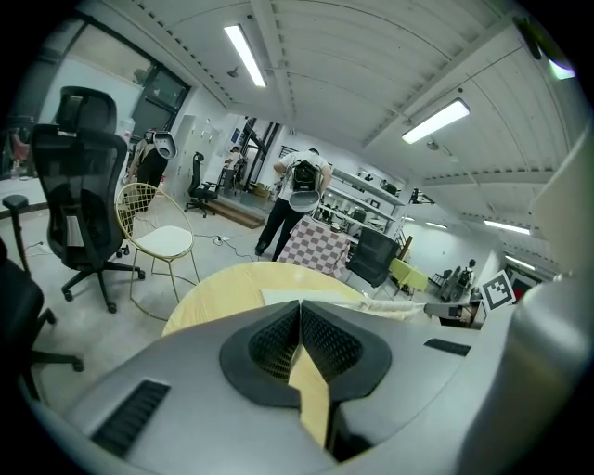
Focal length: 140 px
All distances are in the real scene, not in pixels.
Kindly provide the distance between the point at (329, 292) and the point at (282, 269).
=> Somewhere around 16.9 cm.
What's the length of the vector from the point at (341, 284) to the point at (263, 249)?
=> It comes to 162.9 cm.
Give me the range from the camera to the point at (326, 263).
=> The depth is 161.0 cm.
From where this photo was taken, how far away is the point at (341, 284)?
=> Estimated at 51.8 cm.
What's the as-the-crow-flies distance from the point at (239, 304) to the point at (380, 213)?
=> About 342.3 cm apart.
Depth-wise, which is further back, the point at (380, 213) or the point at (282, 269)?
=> the point at (380, 213)
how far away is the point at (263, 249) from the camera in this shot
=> Roughly 200.1 cm from the viewpoint.
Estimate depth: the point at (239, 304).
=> The depth is 25.4 cm.
